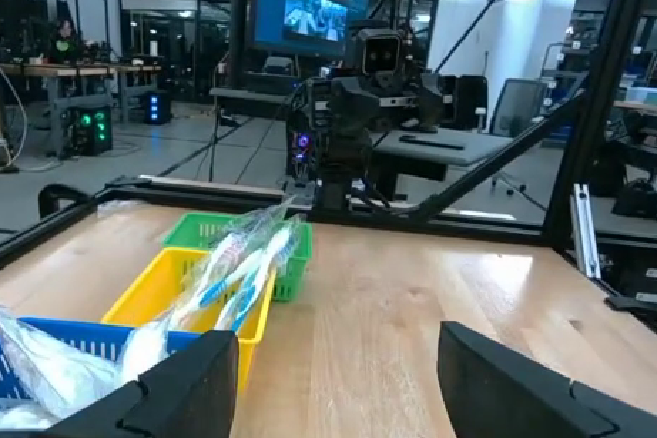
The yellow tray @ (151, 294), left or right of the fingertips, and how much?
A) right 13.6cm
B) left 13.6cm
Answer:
B) left 13.6cm
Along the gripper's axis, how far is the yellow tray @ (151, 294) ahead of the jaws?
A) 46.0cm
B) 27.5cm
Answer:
B) 27.5cm
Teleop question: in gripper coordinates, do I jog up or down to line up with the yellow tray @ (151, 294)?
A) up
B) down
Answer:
B) down
